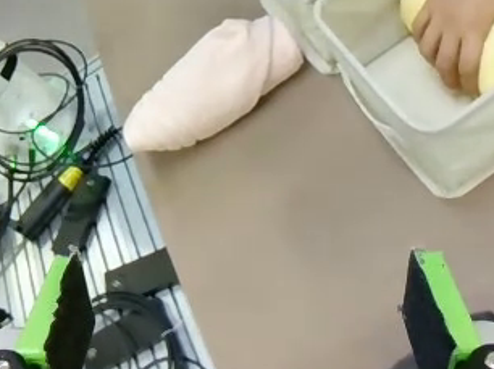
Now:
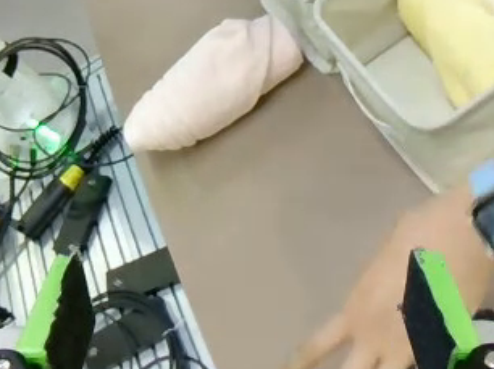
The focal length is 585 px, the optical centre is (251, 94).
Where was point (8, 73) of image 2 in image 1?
[6, 76]
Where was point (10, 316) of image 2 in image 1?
[8, 317]
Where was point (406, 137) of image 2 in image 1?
[406, 139]
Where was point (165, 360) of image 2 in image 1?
[164, 361]
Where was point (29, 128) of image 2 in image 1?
[28, 128]
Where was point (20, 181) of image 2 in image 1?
[18, 182]
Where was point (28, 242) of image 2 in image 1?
[26, 243]
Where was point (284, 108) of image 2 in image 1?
[284, 109]
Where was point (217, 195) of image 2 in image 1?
[216, 196]
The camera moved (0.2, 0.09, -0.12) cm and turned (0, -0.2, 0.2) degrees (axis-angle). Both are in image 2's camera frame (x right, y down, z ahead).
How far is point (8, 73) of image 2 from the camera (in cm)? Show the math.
Same point in image 1: (6, 76)
Lens distortion: too large to triangulate
Depth by eye ≈ 97.8 cm
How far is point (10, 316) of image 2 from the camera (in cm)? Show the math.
Same point in image 1: (8, 317)
Lens distortion: too large to triangulate
Depth by eye ≈ 80.0 cm
